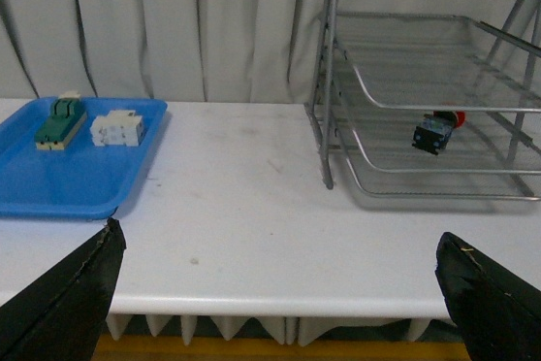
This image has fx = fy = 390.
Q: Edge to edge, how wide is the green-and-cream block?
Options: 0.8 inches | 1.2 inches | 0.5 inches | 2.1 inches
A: 2.1 inches
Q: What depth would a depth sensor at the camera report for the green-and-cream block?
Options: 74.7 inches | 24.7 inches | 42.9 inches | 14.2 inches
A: 24.7 inches
